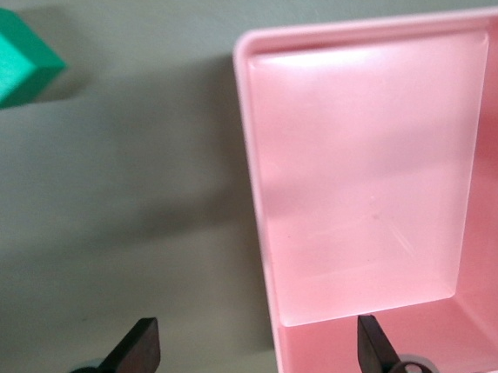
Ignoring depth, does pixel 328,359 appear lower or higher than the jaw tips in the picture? lower
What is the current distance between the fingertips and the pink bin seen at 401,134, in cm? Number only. 23.5
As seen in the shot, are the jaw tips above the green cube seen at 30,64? no
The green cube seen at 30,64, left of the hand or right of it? left
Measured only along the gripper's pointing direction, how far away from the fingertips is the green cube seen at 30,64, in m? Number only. 0.075
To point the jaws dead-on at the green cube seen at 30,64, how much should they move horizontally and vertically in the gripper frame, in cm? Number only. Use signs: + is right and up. -15.4, 14.1
